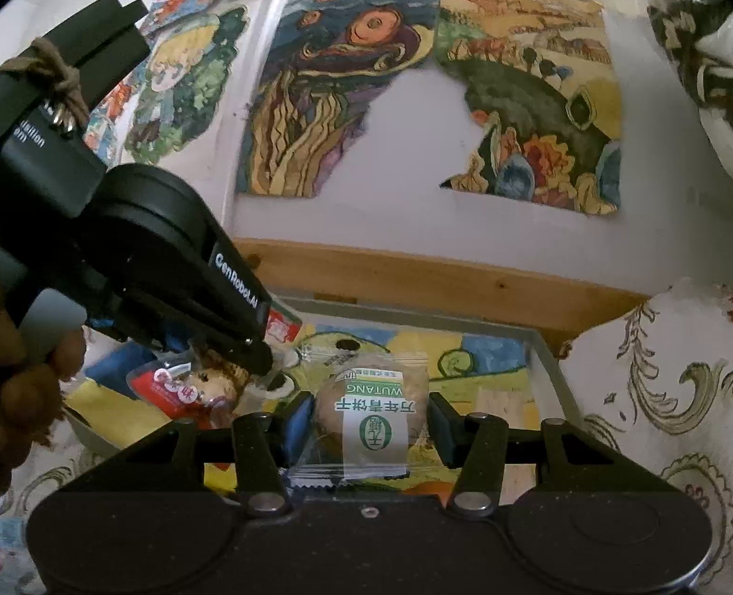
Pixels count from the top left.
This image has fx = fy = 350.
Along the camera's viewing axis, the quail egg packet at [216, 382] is 161 mm out.
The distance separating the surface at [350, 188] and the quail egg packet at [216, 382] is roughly 340 mm.
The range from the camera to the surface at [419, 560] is 40 mm.
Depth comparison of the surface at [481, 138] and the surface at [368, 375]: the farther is the surface at [481, 138].
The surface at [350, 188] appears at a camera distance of 442 mm.
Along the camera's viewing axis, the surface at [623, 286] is 366 mm out.
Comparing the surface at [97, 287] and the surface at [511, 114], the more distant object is the surface at [511, 114].
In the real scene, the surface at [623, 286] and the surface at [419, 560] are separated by 464 mm, point to point.
